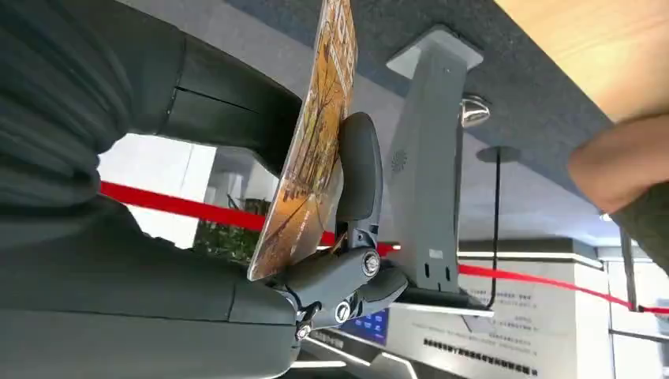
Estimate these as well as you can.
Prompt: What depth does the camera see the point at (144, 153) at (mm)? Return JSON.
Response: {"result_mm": 2370}

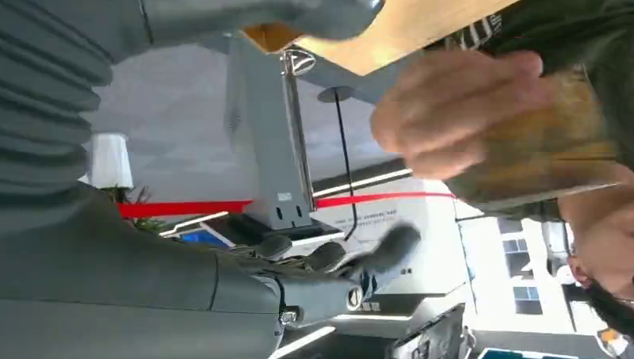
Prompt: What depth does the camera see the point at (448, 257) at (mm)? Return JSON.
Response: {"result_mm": 5111}

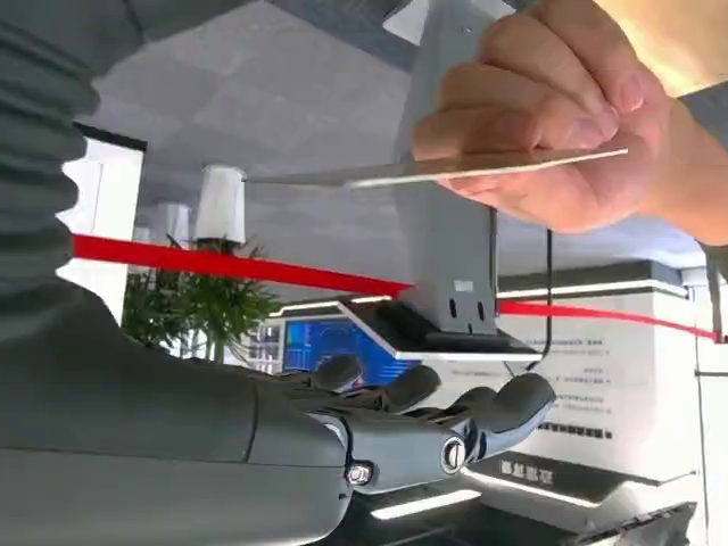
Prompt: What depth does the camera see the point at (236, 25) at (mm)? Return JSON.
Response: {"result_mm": 1640}

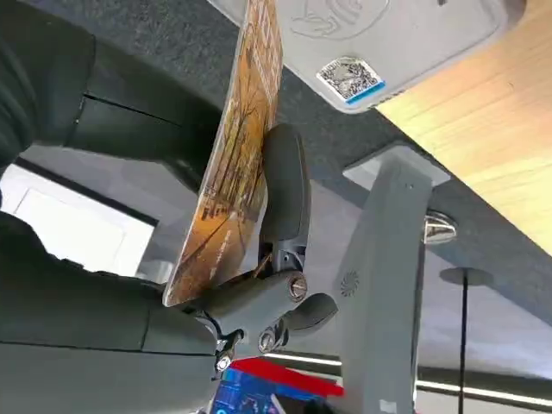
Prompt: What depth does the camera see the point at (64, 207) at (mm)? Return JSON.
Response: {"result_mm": 2362}

